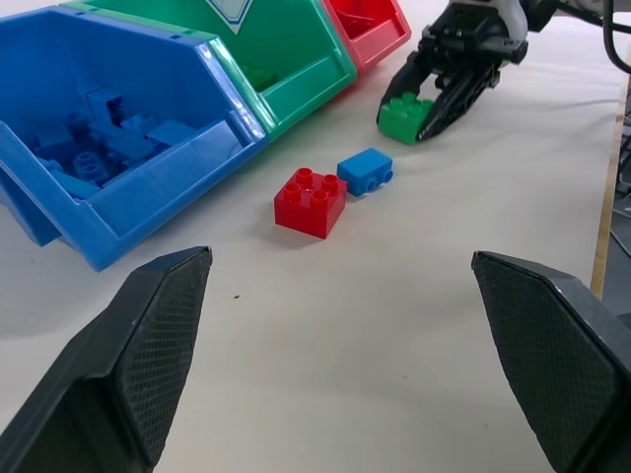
Operator: How far is point (380, 114) from where the picture was taken? Roughly is fine. Spell it out.
Robot: Eleven inches
Operator: Depth check: which is nearer the camera, point (467, 101) or point (91, 256)?
Robot: Point (91, 256)
Operator: Could you check which is nearer to the camera, point (339, 220) or point (298, 84)?
Robot: Point (339, 220)
Operator: Depth reading at point (402, 74)? Roughly is fine. Spell it out.
Robot: Twelve inches
Operator: Guess how far point (315, 253) is from the lens. Roughly is fine. Spell it out.
Robot: Eight inches
